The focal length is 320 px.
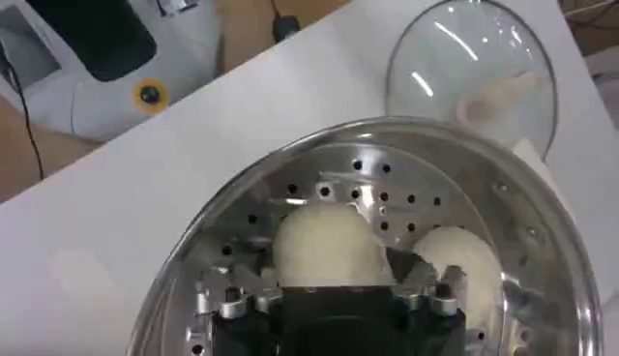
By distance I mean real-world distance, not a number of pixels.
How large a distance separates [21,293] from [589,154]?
776mm

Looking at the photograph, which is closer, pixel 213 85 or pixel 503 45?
pixel 213 85

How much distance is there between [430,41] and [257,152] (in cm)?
28.4

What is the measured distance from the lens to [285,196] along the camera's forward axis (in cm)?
22.0

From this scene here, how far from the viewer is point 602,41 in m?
1.16

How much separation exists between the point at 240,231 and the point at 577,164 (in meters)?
0.55

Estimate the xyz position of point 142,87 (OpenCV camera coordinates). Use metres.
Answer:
(-0.420, -0.236, 0.777)

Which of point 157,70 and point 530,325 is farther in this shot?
point 157,70

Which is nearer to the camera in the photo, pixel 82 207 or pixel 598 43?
pixel 82 207

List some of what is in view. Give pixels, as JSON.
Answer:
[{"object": "bun", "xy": [329, 242]}]

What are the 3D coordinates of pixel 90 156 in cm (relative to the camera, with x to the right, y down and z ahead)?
(-23.1, -2.7, 32.5)

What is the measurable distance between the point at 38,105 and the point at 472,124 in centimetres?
91.6

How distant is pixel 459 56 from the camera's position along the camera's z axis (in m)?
0.44

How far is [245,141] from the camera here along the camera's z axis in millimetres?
365

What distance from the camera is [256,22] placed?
3.292 feet

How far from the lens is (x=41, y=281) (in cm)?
31.0

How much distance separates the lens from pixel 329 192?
0.743ft

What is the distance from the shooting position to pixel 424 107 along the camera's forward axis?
0.42m
